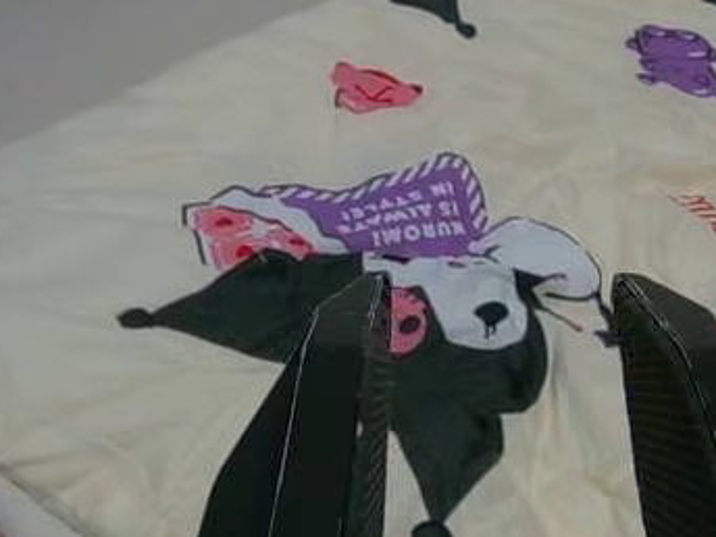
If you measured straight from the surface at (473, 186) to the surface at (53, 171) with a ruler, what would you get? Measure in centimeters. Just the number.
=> 25.3
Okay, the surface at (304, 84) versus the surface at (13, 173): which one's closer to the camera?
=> surface at (13, 173)
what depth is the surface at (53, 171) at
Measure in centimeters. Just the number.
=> 51.9
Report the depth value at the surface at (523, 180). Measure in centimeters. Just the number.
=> 55.8
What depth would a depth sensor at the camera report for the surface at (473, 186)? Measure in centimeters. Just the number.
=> 54.6
